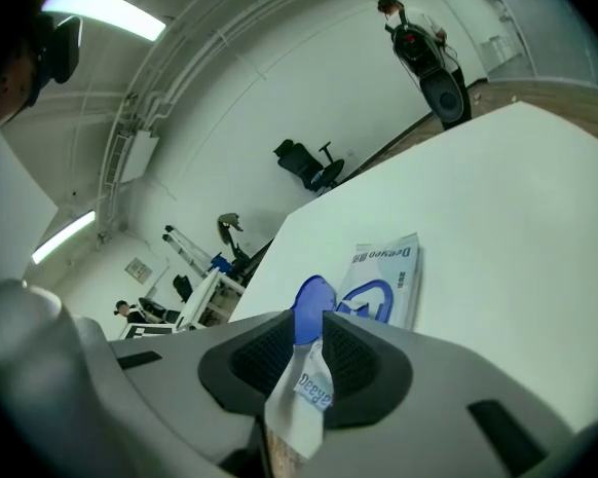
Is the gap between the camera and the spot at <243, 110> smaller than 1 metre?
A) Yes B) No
B)
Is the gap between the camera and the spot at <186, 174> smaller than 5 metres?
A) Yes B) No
A)
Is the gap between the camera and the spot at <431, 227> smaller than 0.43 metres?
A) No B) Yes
B)
